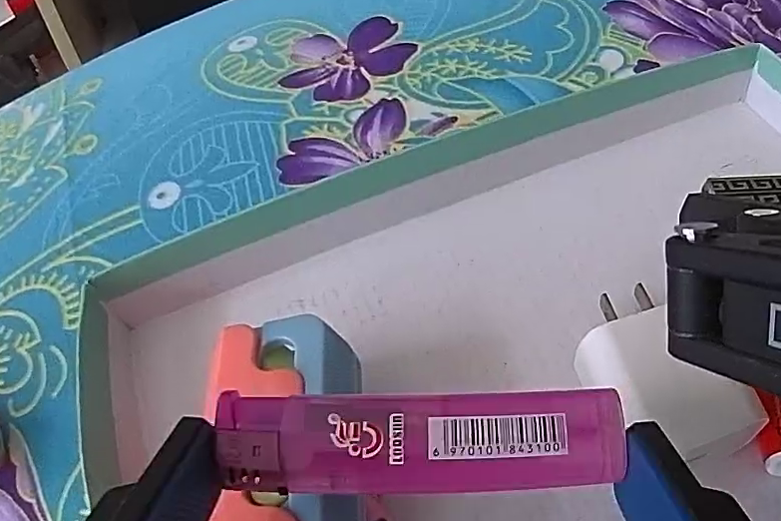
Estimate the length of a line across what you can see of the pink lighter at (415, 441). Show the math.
Actual size ≈ 1.9 cm
Opposite edges: (415, 395), (416, 494)
Size in the image = √((416 − 415)² + (494 − 395)²) = 99 px
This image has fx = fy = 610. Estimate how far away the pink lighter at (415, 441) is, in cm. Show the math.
Distance = focal length × actual size / size in the image = 610 × 1.9 / 99 = 11.7 cm
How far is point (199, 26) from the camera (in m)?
0.321
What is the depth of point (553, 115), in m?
0.217
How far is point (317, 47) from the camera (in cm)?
29.3
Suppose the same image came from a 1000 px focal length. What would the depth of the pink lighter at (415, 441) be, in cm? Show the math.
Distance = focal length × actual size / size in the image = 1000 × 1.9 / 99 = 19.2 cm
